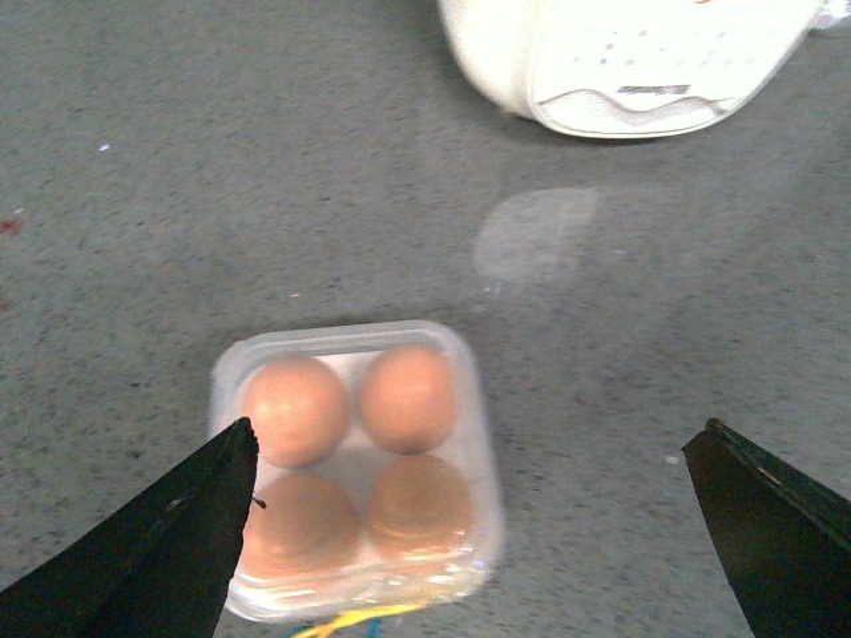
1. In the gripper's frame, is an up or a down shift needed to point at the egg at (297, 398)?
down
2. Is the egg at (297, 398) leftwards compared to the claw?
yes
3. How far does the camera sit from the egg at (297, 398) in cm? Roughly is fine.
19 cm
